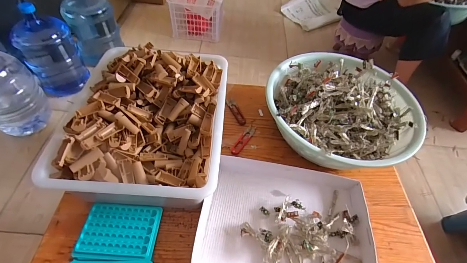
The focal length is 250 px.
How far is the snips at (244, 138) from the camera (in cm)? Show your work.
Endpoints: (254, 126), (232, 154)
Real size ≈ 8.5 cm
Size in the image = √((254 − 232)² + (154 − 126)²) = 36 px
Depth = focal length × real size ÷ size in the image = 250 × 8.5 ÷ 36 = 59.0 cm
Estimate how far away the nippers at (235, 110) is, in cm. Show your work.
Endpoints: (227, 98), (243, 125)
Real size ≈ 8.1 cm
Size in the image = √((243 − 227)² + (125 − 98)²) = 31 px
Depth = focal length × real size ÷ size in the image = 250 × 8.1 ÷ 31 = 65.3 cm
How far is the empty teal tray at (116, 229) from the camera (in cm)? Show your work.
Endpoints: (70, 262), (161, 207)
Real size ≈ 18.8 cm
Size in the image = √((161 − 70)² + (262 − 207)²) = 106 px
Depth = focal length × real size ÷ size in the image = 250 × 18.8 ÷ 106 = 44.3 cm
